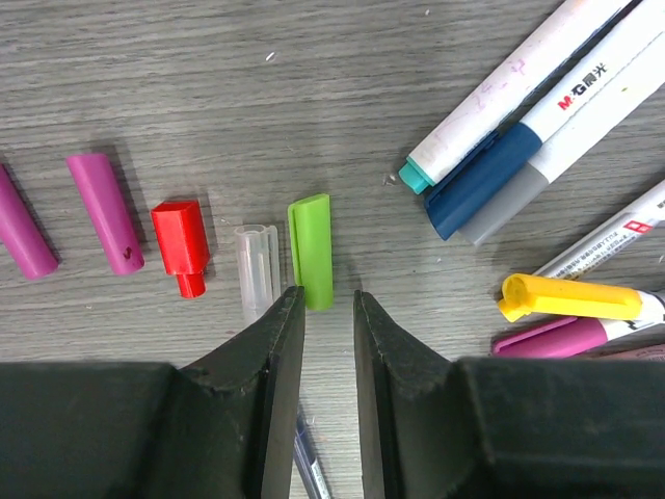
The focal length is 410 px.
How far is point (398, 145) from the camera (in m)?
0.133
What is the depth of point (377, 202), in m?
0.140
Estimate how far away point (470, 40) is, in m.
0.120
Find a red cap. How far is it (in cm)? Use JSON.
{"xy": [177, 218], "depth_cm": 13.3}
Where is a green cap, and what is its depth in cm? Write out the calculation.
Pixel: (310, 212)
Opposite edges: (292, 252), (331, 251)
Apparent size = sqrt((331 - 292)^2 + (252 - 251)^2) = 39 px
Actual size: about 1.3 cm
Depth = focal length * actual size / apparent size = 410 * 1.3 / 39 = 13.7 cm
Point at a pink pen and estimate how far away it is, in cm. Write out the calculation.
Pixel: (90, 171)
Opposite edges: (84, 154), (134, 271)
Apparent size = sqrt((134 - 84)^2 + (271 - 154)^2) = 127 px
Actual size: about 4.1 cm
Depth = focal length * actual size / apparent size = 410 * 4.1 / 127 = 13.2 cm
